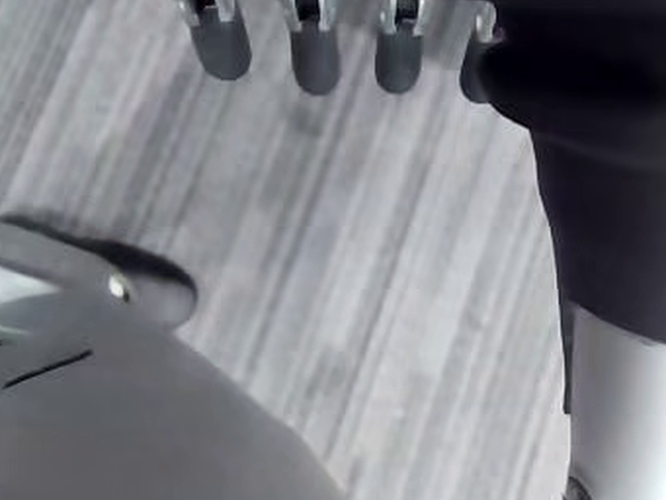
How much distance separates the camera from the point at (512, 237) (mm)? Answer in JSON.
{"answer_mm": 635}

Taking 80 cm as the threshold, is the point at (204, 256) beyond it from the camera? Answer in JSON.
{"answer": false}

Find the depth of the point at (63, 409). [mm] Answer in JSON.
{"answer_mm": 179}

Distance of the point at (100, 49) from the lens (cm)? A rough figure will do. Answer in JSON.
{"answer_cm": 55}

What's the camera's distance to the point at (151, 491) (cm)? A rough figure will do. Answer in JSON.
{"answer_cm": 14}

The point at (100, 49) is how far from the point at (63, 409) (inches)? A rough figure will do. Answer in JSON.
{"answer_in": 18}

